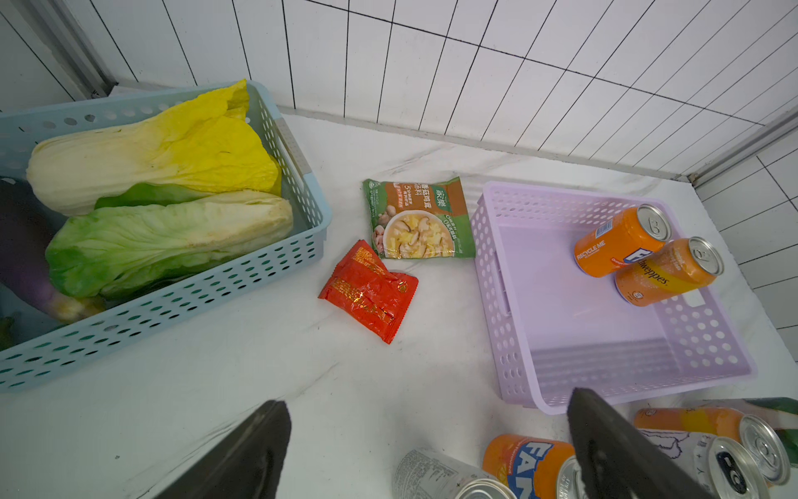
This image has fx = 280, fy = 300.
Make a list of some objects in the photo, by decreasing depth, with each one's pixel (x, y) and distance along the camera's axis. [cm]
purple plastic basket: [555, 328], 39.1 cm
green snack packet: [408, 220], 38.7 cm
orange soda can: [634, 233], 35.5 cm
orange soda can: [683, 265], 34.9 cm
red snack packet: [360, 285], 32.1 cm
yellow napa cabbage: [205, 143], 26.8 cm
orange soda can: [540, 468], 21.8 cm
silver soda can: [720, 465], 21.5 cm
green lettuce: [109, 253], 21.5 cm
silver soda can: [426, 474], 20.9 cm

